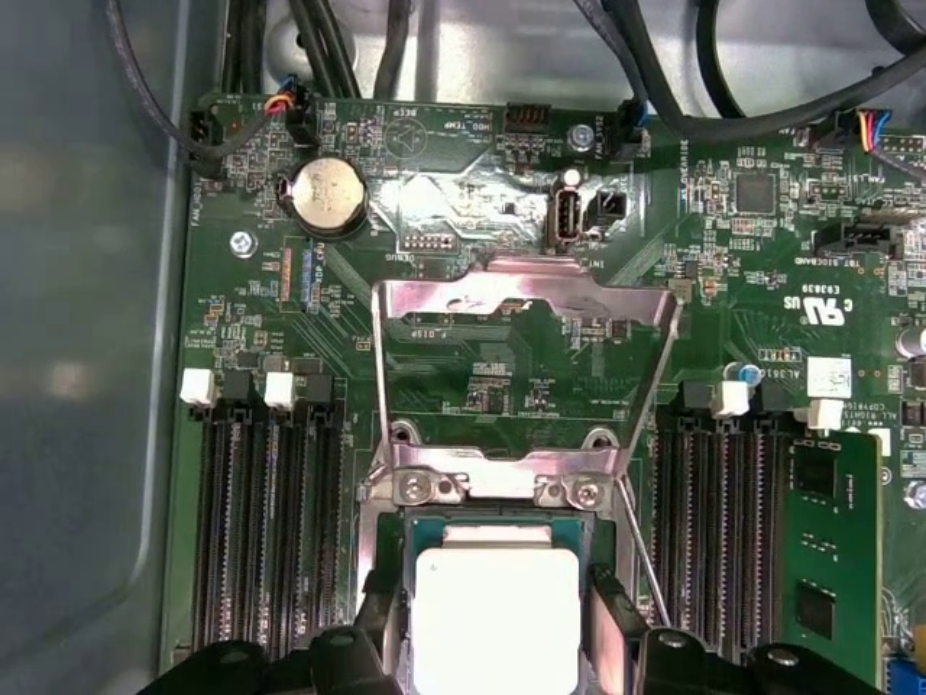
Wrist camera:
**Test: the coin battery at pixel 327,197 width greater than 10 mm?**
Yes.

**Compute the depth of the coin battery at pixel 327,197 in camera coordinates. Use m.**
0.156 m.

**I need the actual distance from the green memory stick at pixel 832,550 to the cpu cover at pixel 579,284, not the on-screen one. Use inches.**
3.6 in.

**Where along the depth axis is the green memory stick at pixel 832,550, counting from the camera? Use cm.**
13.9 cm.

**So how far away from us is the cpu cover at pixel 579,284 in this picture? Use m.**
0.160 m.

